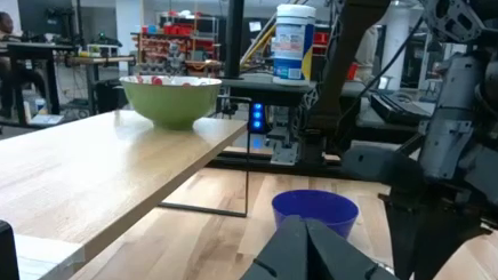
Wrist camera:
Q1. How far is it, along the gripper's heading, from the fingertips to the blue bowl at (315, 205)?
A1. 394 mm

Q2. Would the gripper have to move left or right to meet the blue bowl?
A2. right

